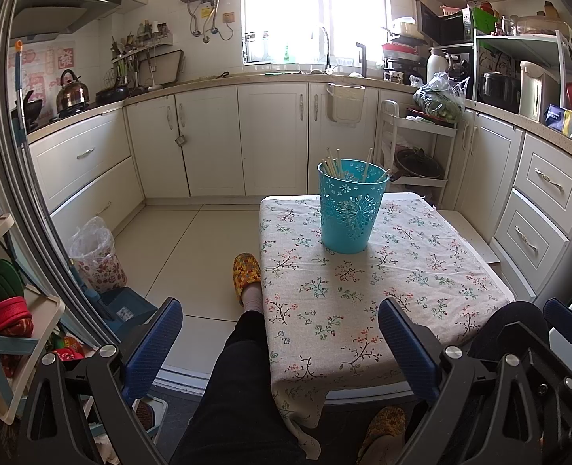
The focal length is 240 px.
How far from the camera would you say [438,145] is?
1.103 meters

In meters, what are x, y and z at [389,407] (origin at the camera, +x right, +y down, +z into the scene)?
(0.305, 0.504, 0.525)

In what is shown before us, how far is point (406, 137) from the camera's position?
1.136 metres

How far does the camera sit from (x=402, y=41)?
3.586 ft

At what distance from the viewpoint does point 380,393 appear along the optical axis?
0.580 m

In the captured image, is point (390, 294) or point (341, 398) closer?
point (390, 294)

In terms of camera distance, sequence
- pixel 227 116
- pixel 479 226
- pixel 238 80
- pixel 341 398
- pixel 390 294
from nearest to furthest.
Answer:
pixel 390 294 < pixel 341 398 < pixel 479 226 < pixel 238 80 < pixel 227 116

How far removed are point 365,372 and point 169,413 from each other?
64.9 cm

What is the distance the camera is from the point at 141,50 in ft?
3.892

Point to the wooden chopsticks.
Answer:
(334, 164)

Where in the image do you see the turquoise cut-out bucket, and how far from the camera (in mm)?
[351,208], 416 mm

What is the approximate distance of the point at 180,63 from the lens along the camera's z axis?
4.500ft

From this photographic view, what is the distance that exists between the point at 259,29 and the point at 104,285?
6.181ft

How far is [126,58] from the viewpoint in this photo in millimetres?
1205

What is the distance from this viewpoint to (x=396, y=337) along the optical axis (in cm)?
9.4

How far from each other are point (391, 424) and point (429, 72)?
1607 mm

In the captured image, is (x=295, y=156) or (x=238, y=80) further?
(x=295, y=156)

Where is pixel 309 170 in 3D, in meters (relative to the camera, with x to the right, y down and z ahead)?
(0.132, -0.349, 1.348)

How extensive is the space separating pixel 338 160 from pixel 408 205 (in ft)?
1.011
